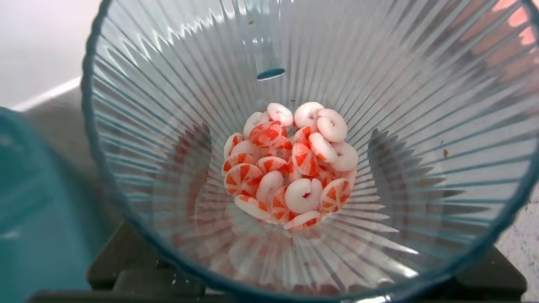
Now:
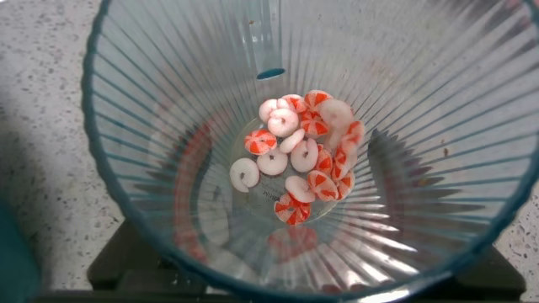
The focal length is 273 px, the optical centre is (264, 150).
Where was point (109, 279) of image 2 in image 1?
on the gripper
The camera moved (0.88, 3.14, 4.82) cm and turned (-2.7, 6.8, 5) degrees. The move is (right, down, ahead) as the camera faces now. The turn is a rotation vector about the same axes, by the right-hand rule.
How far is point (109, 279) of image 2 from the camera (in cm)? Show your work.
Match in image 1: it moves with the camera, so can't triangulate
Depth ≈ 6.2 cm
